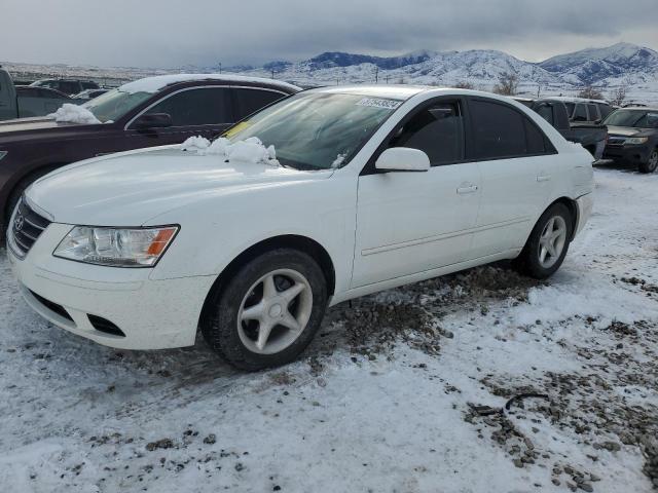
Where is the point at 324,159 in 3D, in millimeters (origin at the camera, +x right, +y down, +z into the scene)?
(-29, -553, 3350)

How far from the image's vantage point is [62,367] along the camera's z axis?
3.01 m

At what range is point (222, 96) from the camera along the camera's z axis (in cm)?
631

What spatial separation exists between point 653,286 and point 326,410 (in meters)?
3.86

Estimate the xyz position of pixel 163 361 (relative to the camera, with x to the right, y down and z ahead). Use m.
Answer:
(-0.99, 0.69, 3.16)

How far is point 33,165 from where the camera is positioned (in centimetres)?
486

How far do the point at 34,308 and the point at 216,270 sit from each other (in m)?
1.09

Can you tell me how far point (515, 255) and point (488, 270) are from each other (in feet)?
1.18

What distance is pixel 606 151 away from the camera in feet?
44.5

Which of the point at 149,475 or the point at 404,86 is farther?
the point at 404,86

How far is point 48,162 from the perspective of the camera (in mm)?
4961

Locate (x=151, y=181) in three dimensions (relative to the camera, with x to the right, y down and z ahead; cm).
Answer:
(-100, -37, 296)

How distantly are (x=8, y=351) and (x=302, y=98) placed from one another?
2759 millimetres

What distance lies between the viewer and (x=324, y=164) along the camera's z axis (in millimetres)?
3301

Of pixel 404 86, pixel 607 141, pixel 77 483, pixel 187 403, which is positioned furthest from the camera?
pixel 607 141

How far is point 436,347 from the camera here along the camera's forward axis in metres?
3.51

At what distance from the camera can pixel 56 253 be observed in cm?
268

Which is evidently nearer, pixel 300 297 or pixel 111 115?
pixel 300 297

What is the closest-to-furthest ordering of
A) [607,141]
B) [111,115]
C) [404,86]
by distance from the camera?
[404,86] < [111,115] < [607,141]

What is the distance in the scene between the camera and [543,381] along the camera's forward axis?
318 cm

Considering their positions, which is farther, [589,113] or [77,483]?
[589,113]

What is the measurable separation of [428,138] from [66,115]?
407cm

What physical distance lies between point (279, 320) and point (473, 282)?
7.36 ft
